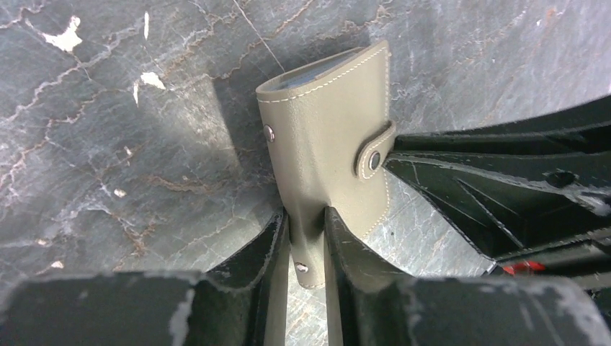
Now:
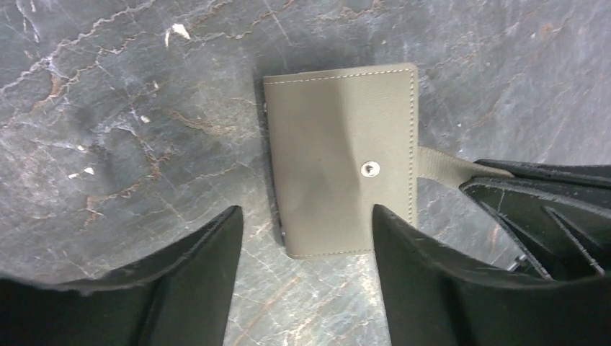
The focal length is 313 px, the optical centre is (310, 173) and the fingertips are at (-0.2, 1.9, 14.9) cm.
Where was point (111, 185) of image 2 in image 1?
[87, 275]
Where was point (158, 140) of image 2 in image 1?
[139, 213]
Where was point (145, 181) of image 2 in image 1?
[128, 260]
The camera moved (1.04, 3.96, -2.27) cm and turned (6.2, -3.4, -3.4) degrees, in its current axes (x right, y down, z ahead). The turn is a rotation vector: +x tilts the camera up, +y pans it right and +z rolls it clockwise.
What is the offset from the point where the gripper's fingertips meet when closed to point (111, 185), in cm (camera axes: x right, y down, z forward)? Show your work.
In image 1: (87, 275)
Lens distortion: small
Without the rotation = (87, 275) rotated by (-6.2, 3.4, 3.4) degrees = (99, 296)
Shift in y = 296 - 185 = 111 px
Pixels from centre = 296 - 173 = 123 px
Depth = (focal length · move down - pixels from centre · move ahead) / shift = (313 · 3.96 - 123 · (-2.27)) / 111 = (1239.48 - (-279.21)) / 111 = 1518.69 / 111 = 13.7 cm
Right of the camera = (x - centre x) · depth / focal length = (111 - 310) · 13.7 / 313 = -8.7 cm
Down from the camera = (y - centre y) · depth / focal length = (185 - 173) · 13.7 / 313 = 0.5 cm
Offset = (right, down, depth) - fingertips = (-8.7, 0.5, 13.7) - (-0.2, 1.9, 14.9) = (-8.5, -1.4, -1.2) cm
Between the fingers? no
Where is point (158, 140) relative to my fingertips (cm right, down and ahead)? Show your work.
In image 1: (139, 213)
Lens distortion: small
Without the rotation = (139, 213) rotated by (-6.2, 3.4, 3.4) degrees = (157, 237)
Shift in y = 237 - 140 = 97 px
Pixels from centre = 237 - 173 = 64 px
Depth = (focal length · move down - pixels from centre · move ahead) / shift = (313 · 3.96 - 64 · (-2.27)) / 97 = (1239.48 - (-145.28)) / 97 = 1384.76 / 97 = 14.3 cm
Right of the camera = (x - centre x) · depth / focal length = (158 - 310) · 14.3 / 313 = -6.9 cm
Down from the camera = (y - centre y) · depth / focal length = (140 - 173) · 14.3 / 313 = -1.5 cm
Offset = (right, down, depth) - fingertips = (-6.9, -1.5, 14.3) - (-0.2, 1.9, 14.9) = (-6.7, -3.4, -0.6) cm
Between the fingers? no
